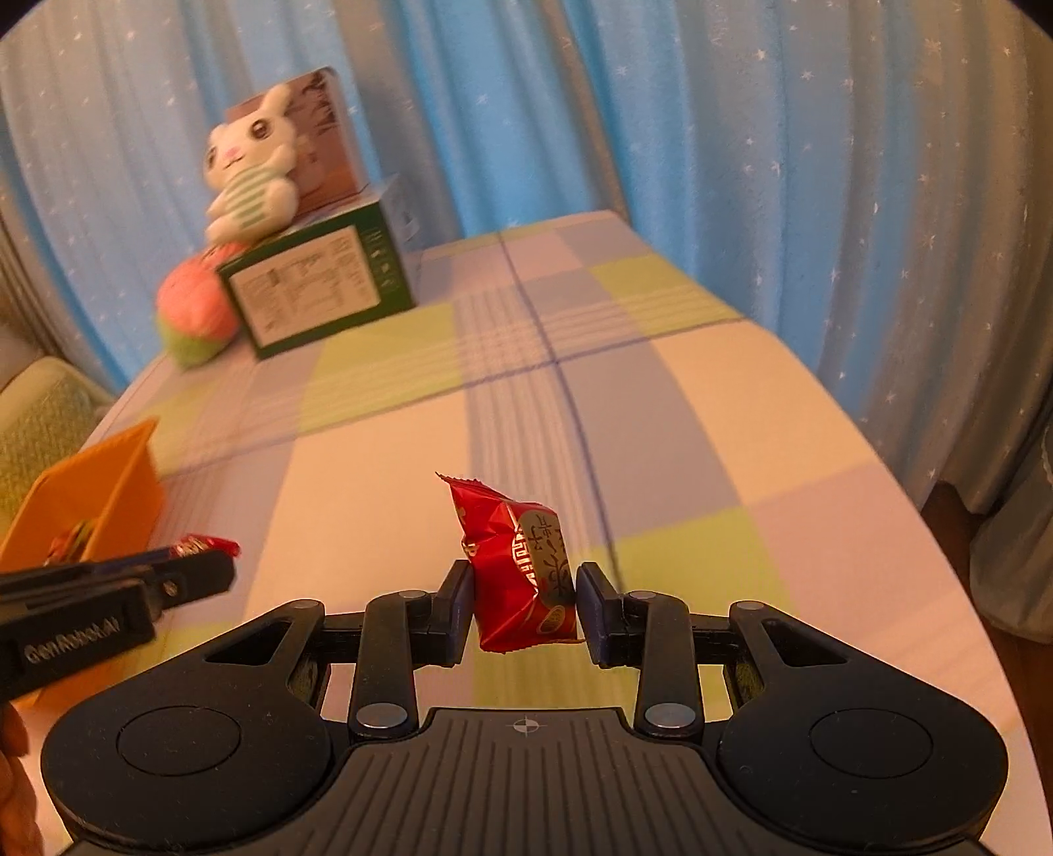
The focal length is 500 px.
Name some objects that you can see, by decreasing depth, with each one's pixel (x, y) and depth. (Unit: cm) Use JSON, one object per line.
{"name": "brown box", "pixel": [330, 168], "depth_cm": 50.8}
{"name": "pink green plush ball", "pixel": [196, 319], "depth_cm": 49.4}
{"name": "green cardboard box", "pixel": [355, 262], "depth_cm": 47.0}
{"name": "white plush toy", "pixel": [249, 159], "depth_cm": 40.7}

